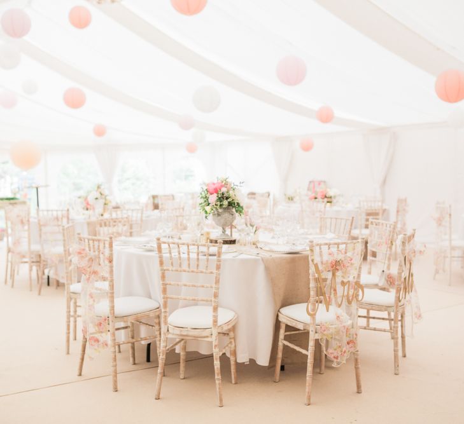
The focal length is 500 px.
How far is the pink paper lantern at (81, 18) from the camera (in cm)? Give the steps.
Edges: (80, 5), (80, 29)
Physical size ≈ 23.3 cm
Size in pixels = 29 - 5 = 24 px
Depth = focal length · physical size / size in pixels = 500 · 23.3 / 24 = 485.4 cm
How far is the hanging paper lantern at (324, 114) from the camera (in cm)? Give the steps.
Edges: (316, 114), (334, 114)
Physical size ≈ 28.3 cm
Size in pixels = 334 - 316 = 18 px
Depth = focal length · physical size / size in pixels = 500 · 28.3 / 18 = 786.1 cm
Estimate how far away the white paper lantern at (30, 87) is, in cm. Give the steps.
Edges: (21, 87), (38, 87)
Physical size ≈ 25.5 cm
Size in pixels = 38 - 21 = 17 px
Depth = focal length · physical size / size in pixels = 500 · 25.5 / 17 = 750.0 cm
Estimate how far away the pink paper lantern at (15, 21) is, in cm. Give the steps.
Edges: (0, 22), (31, 22)
Physical size ≈ 30.0 cm
Size in pixels = 31 - 0 = 31 px
Depth = focal length · physical size / size in pixels = 500 · 30.0 / 31 = 483.9 cm
